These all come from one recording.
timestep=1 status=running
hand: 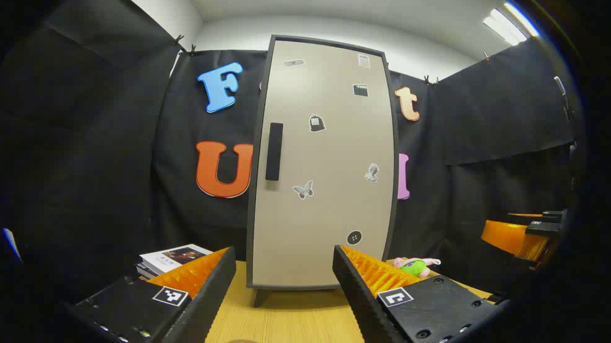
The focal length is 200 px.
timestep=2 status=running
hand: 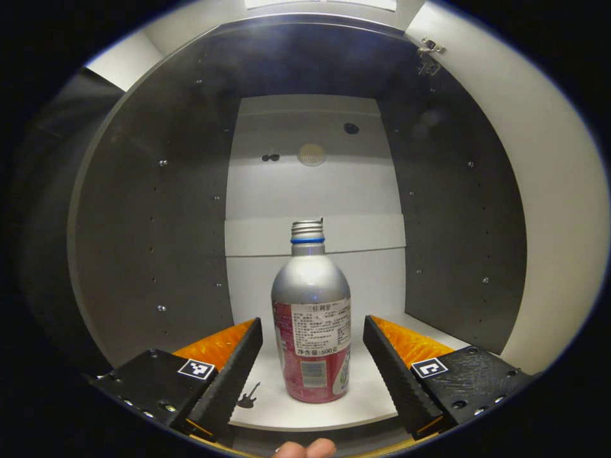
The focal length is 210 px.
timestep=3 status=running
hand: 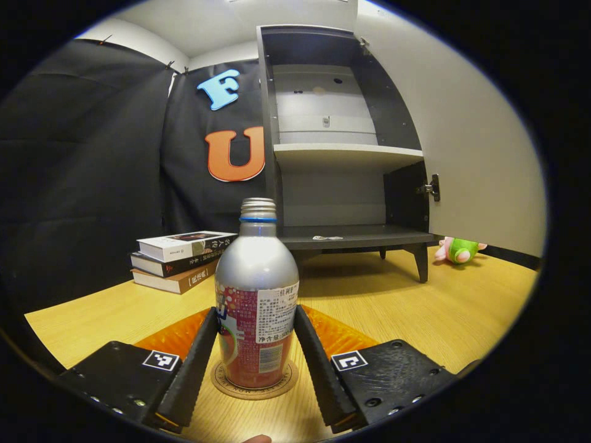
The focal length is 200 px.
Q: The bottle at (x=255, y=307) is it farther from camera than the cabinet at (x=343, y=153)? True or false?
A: false
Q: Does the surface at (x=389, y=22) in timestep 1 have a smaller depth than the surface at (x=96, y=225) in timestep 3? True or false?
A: false
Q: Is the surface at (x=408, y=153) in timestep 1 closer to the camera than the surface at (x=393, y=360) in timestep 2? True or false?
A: false
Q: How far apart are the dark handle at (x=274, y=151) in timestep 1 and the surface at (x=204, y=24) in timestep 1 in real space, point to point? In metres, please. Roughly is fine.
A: 2.20
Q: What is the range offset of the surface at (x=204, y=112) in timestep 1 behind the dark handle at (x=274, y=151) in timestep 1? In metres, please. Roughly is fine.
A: 0.47
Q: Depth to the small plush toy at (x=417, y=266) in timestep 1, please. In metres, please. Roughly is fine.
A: 0.55
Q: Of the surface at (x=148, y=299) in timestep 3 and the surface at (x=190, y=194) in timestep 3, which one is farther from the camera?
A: surface at (x=190, y=194) in timestep 3
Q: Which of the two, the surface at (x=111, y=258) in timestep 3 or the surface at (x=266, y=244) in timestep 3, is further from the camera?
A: surface at (x=111, y=258) in timestep 3
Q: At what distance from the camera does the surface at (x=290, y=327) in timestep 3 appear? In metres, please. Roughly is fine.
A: 0.12
